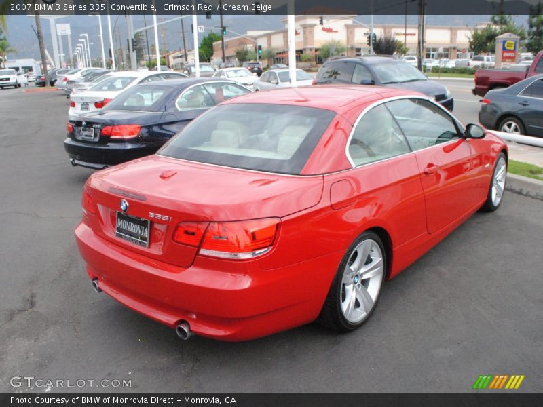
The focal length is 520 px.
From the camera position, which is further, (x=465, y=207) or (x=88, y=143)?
(x=88, y=143)

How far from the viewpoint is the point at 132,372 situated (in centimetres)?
316

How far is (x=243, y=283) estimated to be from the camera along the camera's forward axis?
2818 mm

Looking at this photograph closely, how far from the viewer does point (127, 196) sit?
10.5 feet

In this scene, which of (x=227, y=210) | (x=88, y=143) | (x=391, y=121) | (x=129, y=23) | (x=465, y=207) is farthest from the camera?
(x=129, y=23)

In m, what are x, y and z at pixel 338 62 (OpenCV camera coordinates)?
(1.81, -3.81, 13.97)

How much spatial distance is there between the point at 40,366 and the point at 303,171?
205cm

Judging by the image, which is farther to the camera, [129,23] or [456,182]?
[129,23]

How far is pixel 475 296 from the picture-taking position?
13.2 feet

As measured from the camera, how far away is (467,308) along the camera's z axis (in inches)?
152

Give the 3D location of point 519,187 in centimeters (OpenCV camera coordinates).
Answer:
(324, -21, 674)

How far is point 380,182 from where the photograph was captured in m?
3.61

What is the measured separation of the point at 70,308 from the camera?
3979 millimetres

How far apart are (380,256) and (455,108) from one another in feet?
51.8

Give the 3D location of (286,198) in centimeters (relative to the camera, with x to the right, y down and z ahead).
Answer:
(9, -3, 300)

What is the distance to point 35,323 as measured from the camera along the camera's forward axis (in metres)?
3.75

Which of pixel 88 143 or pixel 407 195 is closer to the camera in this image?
pixel 407 195

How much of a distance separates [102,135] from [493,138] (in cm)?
504

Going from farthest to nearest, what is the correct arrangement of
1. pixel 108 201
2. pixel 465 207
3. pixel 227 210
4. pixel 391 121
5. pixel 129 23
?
pixel 129 23
pixel 465 207
pixel 391 121
pixel 108 201
pixel 227 210

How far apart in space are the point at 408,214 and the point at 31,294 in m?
3.08

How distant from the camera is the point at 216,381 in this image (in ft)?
10.1

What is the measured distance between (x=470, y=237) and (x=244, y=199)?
3235 millimetres

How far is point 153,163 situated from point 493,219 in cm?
396
